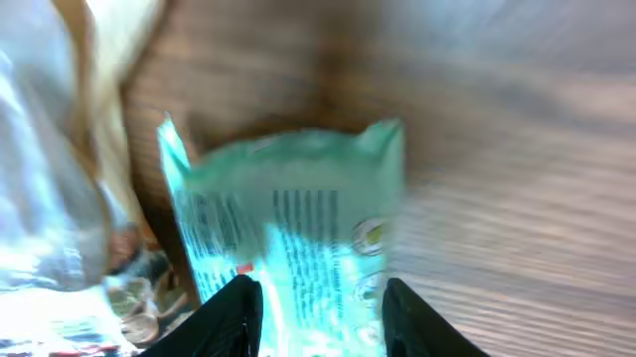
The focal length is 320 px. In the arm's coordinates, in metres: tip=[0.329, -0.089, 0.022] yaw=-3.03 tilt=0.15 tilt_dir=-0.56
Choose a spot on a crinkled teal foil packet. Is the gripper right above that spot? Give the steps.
Crinkled teal foil packet: at (289, 198)
Spot straight below the gripper: (320, 274)
Error right in the picture ≈ -0.009 m
Error up in the picture ≈ 0.025 m
Picture right, in the arm's axes = (cos(yaw), sin(yaw)) = (cos(-3.03), sin(-3.03)) = (-0.994, -0.111)
Picture up, in the arm's axes = (-sin(yaw), cos(yaw)) = (0.111, -0.994)
Move = error right × picture right + error up × picture up = -0.009 × (-0.994, -0.111) + 0.025 × (0.111, -0.994) = (0.012, -0.024) m
New position = tip + move = (0.329, -0.089) + (0.012, -0.024) = (0.341, -0.113) m
Length of the move = √(0.012² + (-0.024)²) = 0.027 m
Lined up (within 0.02 m)? 0.027 ≥ 0.02, so no
